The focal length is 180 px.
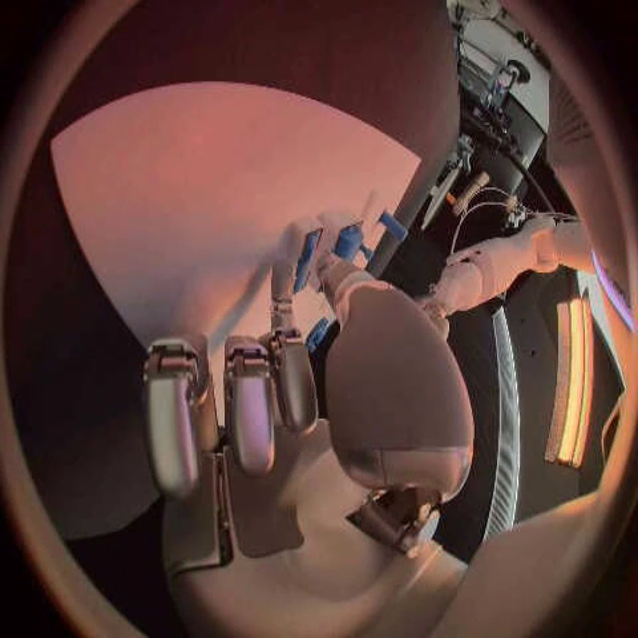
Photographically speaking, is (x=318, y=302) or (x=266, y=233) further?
(x=318, y=302)

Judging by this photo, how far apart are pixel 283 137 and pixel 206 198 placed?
4.5cm

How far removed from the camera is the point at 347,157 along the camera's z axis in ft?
0.374

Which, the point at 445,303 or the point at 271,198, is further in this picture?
the point at 445,303

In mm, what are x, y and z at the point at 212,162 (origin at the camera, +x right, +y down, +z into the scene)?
(-42, -51, 55)

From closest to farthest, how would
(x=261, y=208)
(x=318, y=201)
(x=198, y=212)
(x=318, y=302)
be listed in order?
(x=198, y=212) → (x=261, y=208) → (x=318, y=201) → (x=318, y=302)

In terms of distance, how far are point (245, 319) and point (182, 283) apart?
6.9 centimetres

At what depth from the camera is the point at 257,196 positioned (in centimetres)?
8.3

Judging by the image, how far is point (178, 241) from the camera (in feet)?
0.207

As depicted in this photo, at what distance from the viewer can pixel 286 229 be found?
117 mm

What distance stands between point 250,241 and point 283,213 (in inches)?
1.03

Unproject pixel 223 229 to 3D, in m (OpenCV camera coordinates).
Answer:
(-0.047, -0.036, 0.080)

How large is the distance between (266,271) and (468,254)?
46.8cm

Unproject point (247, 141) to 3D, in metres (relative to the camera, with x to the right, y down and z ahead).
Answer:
(-0.030, -0.062, 0.060)

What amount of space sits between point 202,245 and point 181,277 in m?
0.017

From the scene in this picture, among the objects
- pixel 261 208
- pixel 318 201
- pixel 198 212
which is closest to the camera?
pixel 198 212

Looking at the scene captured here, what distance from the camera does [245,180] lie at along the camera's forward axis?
0.072 meters

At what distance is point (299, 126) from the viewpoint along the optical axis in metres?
0.073

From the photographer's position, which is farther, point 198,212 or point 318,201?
point 318,201

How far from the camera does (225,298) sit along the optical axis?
11.0 centimetres

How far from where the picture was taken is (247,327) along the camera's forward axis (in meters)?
0.154

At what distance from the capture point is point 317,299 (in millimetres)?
263

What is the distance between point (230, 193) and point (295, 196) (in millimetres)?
46
